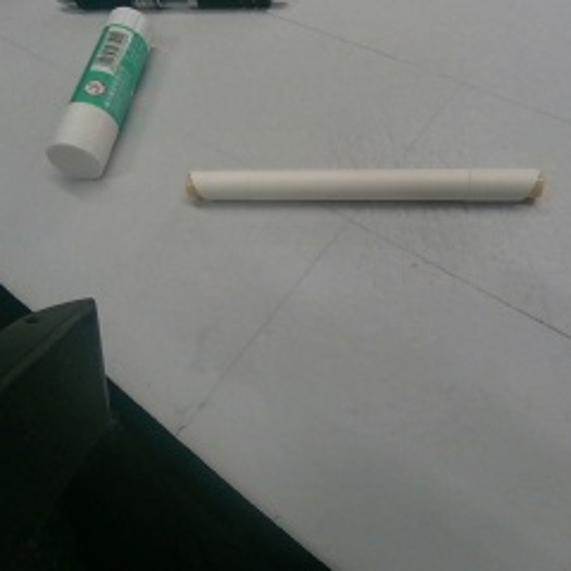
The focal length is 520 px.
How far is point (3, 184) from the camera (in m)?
0.26
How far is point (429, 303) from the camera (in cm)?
19.4
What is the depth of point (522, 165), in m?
0.22
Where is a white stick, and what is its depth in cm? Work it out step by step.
Location: (365, 184)
Endpoints: (186, 186), (541, 186)
Apparent span = 541 - 186 = 355 px
Actual span ≈ 14.6 cm
Distance = focal length * actual span / apparent span = 520 * 14.6 / 355 = 21.4 cm
